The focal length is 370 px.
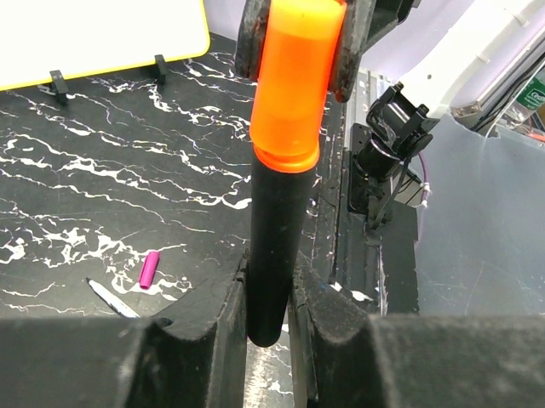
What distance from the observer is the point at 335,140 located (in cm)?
62.8

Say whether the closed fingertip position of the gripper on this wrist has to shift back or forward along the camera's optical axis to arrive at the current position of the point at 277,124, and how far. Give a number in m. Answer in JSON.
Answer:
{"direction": "back", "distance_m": 0.070}

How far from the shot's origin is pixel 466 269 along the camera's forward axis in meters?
0.542

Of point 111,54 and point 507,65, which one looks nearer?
point 111,54

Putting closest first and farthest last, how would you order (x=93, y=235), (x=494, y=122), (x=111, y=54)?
(x=93, y=235) → (x=111, y=54) → (x=494, y=122)

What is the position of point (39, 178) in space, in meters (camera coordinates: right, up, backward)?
(-0.273, 0.030, -0.429)

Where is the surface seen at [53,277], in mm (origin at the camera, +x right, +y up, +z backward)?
(-221, -74, -369)

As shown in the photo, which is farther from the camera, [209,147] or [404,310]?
[209,147]

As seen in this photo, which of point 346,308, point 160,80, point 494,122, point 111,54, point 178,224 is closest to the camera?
point 346,308

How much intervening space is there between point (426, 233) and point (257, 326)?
0.499m

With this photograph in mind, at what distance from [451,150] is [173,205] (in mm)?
543

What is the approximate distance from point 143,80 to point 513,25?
49.8 centimetres

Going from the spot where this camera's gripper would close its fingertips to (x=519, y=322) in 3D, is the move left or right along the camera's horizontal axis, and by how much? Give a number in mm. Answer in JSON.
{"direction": "right", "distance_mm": 25}

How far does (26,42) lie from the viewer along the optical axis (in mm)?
465

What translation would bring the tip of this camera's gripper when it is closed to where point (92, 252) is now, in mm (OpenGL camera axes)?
(-192, -34, -246)

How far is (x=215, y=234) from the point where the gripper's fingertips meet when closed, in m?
0.312

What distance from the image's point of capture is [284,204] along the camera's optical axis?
92mm

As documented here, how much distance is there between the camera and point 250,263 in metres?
0.110

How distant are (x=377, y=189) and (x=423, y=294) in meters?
0.168

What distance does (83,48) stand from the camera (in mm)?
504

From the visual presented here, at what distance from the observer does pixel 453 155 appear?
27.73 inches

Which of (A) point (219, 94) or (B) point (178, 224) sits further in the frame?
(A) point (219, 94)

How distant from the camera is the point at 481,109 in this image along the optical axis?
0.771 meters

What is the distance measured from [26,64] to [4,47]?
0.028 m

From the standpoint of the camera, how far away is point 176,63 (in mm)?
624

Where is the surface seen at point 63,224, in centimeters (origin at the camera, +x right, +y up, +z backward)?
(-23.0, -2.3, -40.4)

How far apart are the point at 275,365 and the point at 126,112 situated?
1.294 feet
